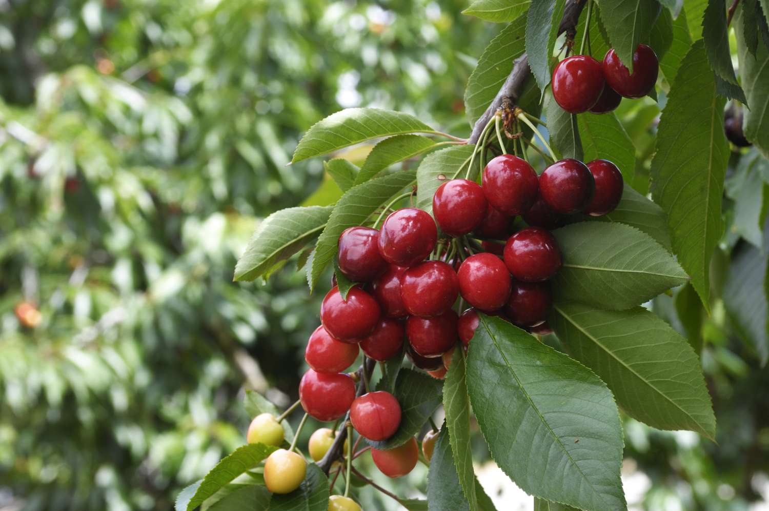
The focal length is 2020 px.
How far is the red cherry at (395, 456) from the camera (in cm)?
87.4
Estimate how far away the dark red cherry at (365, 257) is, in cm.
82.6
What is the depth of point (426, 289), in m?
0.813
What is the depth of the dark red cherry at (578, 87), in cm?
83.0
